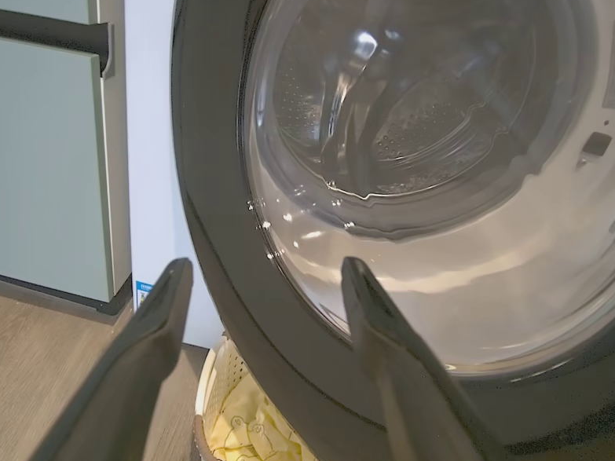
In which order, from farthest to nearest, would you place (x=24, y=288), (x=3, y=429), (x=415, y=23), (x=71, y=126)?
(x=24, y=288) > (x=3, y=429) > (x=71, y=126) > (x=415, y=23)

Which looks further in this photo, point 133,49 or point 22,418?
point 22,418

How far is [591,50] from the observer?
35.2 cm

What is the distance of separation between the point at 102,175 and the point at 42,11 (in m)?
0.190

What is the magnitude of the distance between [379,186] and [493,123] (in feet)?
0.427

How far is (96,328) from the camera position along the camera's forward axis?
2.137ft

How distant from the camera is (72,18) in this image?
0.354 metres

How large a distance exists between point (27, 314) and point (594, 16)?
872mm

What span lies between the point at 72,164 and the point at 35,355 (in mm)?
351

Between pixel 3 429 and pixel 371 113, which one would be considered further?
pixel 3 429

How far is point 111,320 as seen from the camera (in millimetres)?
669

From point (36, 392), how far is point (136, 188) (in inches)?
14.32

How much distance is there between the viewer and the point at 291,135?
421mm

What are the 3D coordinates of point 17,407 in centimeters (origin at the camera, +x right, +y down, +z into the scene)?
(-41.9, 25.8, 52.1)

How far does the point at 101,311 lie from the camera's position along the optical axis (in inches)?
26.14

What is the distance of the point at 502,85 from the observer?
0.380 m

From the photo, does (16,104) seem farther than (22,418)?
No

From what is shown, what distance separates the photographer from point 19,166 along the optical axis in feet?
1.504

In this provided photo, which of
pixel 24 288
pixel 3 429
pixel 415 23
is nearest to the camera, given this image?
pixel 415 23

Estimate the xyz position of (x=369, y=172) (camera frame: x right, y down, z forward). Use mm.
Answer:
(70, -66, 446)

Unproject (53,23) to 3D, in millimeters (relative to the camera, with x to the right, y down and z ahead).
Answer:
(-261, -214, 358)

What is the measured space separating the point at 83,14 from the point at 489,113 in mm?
419

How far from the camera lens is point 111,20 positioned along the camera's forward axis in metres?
0.369
